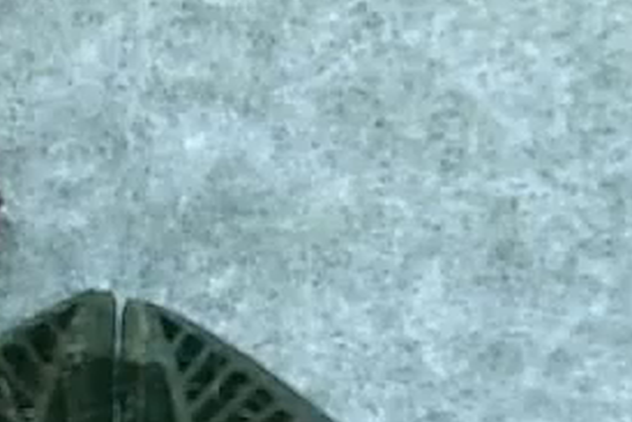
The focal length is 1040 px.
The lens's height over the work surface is 14.1 cm.
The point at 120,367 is 2.4 cm above the work surface.
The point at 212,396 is 3.1 cm above the work surface.
